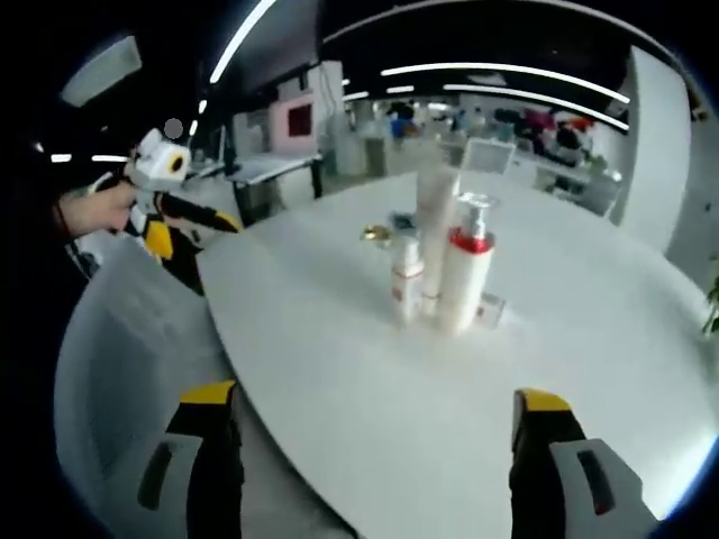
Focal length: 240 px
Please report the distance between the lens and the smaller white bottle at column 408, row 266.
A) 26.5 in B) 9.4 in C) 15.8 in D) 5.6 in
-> B
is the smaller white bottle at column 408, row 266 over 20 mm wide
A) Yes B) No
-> A
